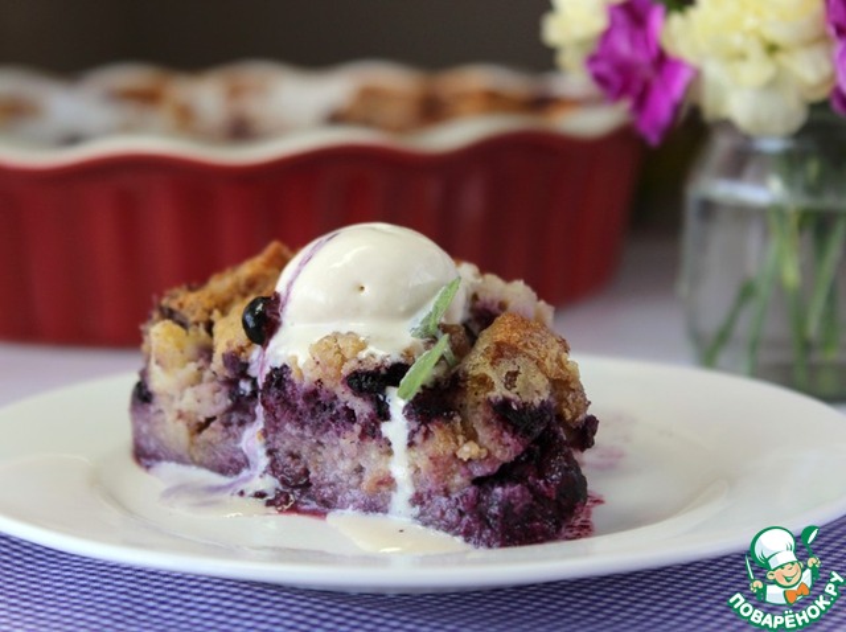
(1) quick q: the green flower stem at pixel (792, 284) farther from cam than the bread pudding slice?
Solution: Yes.
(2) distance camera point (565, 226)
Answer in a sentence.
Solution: Point (565, 226) sits about 0.717 meters away.
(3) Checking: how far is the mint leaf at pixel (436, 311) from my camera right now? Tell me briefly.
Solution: 0.454 meters or so.
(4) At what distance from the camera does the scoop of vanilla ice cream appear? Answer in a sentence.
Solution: That's 0.464 meters.
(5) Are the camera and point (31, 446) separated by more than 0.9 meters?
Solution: No.
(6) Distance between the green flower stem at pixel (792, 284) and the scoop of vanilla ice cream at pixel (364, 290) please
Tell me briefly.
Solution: Close to 0.180 meters.
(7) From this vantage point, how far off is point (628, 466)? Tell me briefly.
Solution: 0.487 meters, roughly.
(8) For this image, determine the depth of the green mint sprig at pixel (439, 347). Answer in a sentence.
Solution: It's roughly 0.442 meters from the lens.
